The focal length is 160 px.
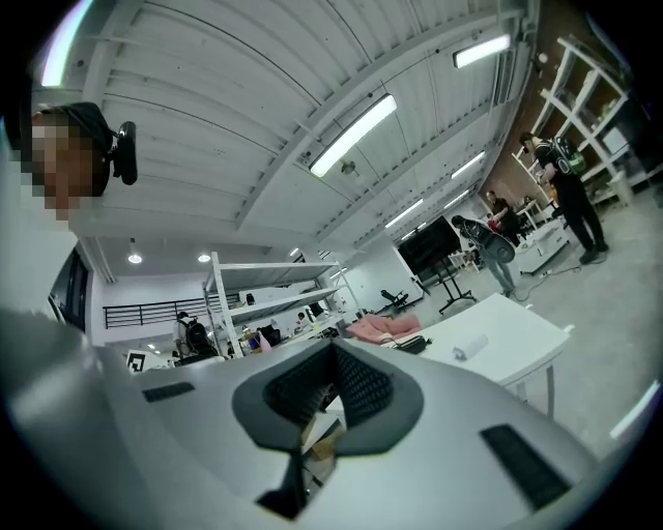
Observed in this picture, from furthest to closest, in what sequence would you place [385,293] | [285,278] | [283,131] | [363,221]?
[385,293], [363,221], [285,278], [283,131]

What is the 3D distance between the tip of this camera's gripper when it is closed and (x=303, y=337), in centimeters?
153.3

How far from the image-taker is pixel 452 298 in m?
2.672

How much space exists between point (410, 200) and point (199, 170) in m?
4.820

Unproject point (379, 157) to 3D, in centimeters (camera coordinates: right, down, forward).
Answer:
(79.7, -168.3, 225.2)

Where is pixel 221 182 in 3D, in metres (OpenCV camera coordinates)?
(-1.298, -0.898, 1.488)

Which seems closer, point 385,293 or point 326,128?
point 326,128

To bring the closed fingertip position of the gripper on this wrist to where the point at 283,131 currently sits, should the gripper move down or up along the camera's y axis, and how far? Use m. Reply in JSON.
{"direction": "up", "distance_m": 1.404}

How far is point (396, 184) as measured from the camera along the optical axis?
124.22 inches

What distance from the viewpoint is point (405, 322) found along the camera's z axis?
70.25 inches

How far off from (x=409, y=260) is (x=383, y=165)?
205.5 cm

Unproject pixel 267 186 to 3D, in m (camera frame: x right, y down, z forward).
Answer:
(-0.759, -0.859, 1.672)

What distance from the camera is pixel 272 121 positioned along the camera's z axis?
1189 mm

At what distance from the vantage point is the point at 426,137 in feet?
6.876

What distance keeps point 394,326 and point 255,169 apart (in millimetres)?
2609

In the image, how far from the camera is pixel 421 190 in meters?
3.866

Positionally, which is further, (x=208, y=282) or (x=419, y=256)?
(x=419, y=256)

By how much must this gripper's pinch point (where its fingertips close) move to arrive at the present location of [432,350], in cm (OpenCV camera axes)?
(44.2, 34.2, 43.7)

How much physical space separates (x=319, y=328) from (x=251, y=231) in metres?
1.830

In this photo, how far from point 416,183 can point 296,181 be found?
3107 mm

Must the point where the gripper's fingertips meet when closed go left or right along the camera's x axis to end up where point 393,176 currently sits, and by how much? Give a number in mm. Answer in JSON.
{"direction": "right", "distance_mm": 1182}

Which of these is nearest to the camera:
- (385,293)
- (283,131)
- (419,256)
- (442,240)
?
(283,131)

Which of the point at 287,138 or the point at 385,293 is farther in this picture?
the point at 385,293

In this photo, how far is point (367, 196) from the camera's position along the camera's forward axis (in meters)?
2.972

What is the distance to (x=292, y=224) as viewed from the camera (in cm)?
289.6

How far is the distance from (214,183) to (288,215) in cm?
132.1

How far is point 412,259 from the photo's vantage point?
3185mm
